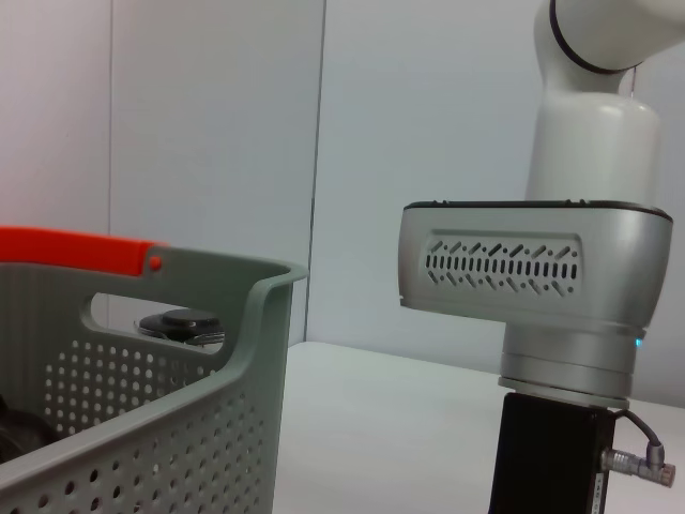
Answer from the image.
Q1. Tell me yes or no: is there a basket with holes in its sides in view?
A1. Yes, there is.

Q2. From the point at (76,252), how far is the spot at (329,356)? Use mm. Answer in a sentence.
A2. I get 464 millimetres.

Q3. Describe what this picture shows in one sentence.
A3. A grey perforated plastic basket with an orange handle sits on a white surface beside a white and silver robot arm, with pale panels behind.

Q4. Let me check the distance from the spot at (110,258) to the bin wall at (162,428). Use mm. Answer in a sentence.
A4. I'd say 212 millimetres.

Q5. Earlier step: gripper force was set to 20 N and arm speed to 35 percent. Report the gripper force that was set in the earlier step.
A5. 20 N

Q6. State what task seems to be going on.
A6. Possibly handling items in a basket with robot arms; the exact task is unclear.

Q7. Checking: how far is the bin wall at (162,428) from my camera right now? Use mm. Tell me briefly.
A7. 245 millimetres or so.

Q8. How far is the point at (76,252) from where the picture was taken? Use mm. Tell me briefly.
A8. About 438 millimetres.

